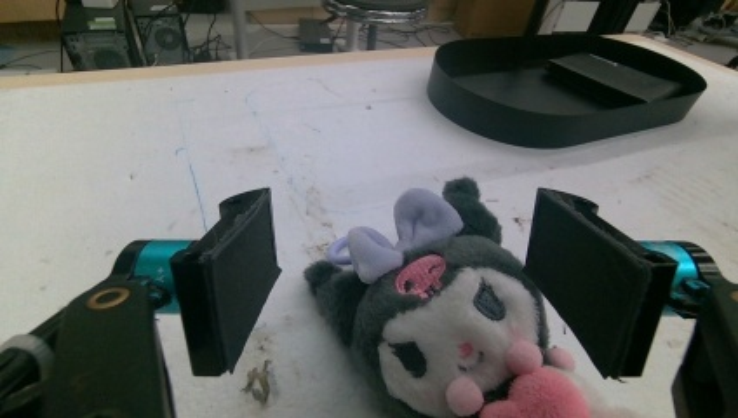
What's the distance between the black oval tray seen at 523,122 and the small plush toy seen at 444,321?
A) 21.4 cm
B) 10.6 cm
A) 21.4 cm
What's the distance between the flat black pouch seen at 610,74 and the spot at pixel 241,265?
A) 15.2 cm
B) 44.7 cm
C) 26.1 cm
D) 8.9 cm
B) 44.7 cm
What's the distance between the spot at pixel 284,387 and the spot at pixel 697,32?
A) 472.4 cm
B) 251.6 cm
A) 472.4 cm
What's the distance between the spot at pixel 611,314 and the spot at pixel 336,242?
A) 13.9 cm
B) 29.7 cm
A) 13.9 cm
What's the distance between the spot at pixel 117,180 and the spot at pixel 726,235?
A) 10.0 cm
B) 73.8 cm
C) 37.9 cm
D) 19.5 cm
C) 37.9 cm
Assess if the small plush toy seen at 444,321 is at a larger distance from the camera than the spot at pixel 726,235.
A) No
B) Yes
A) No
